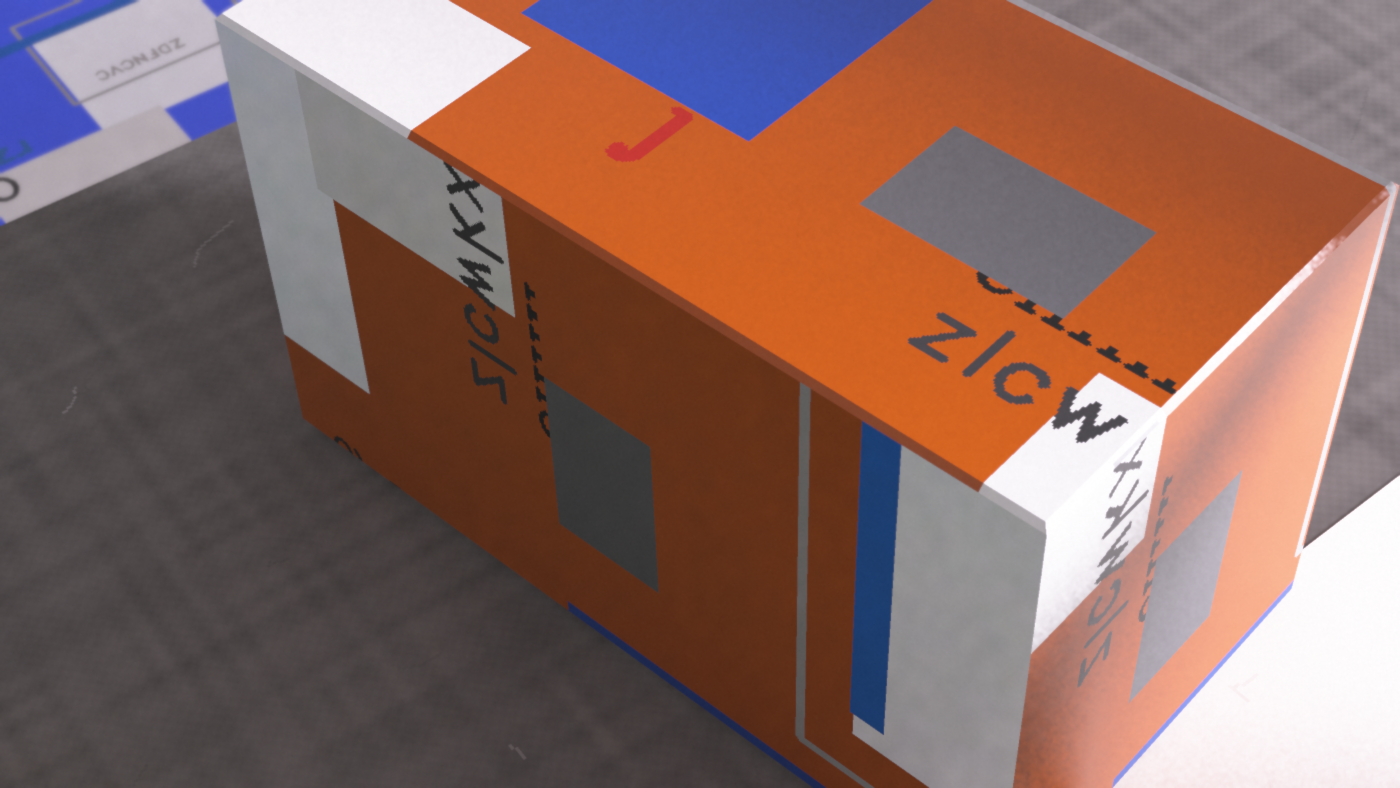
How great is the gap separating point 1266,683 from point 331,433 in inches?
5.47

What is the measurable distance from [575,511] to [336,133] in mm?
58

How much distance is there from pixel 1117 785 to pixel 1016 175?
8.5 centimetres

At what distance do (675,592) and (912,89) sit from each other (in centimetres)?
7.1

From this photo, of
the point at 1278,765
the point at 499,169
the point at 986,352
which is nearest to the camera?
the point at 986,352

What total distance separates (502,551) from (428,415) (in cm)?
2.3

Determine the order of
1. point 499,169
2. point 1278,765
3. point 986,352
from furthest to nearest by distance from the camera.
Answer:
point 1278,765 → point 499,169 → point 986,352

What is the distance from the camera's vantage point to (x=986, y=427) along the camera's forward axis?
24.1 cm

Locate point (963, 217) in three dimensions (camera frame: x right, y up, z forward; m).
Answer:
(0.030, 0.020, 0.262)

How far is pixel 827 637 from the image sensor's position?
0.901 feet

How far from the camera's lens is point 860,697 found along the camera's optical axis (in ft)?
0.911

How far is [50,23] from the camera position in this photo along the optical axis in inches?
56.70

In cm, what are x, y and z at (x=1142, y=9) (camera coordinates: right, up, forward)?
(7.9, 6.9, 41.1)

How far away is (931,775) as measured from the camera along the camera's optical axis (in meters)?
0.277

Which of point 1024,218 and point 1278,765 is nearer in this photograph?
point 1024,218

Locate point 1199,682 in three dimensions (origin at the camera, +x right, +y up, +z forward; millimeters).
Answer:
(66, -38, 307)

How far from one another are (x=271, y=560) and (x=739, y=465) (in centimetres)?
9.3

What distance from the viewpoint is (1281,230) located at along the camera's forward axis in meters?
0.260

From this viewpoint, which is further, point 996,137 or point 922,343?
point 996,137

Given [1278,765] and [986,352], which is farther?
[1278,765]

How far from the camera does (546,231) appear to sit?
265 millimetres

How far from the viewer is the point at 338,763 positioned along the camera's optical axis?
306 mm

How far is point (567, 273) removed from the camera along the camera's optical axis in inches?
10.53
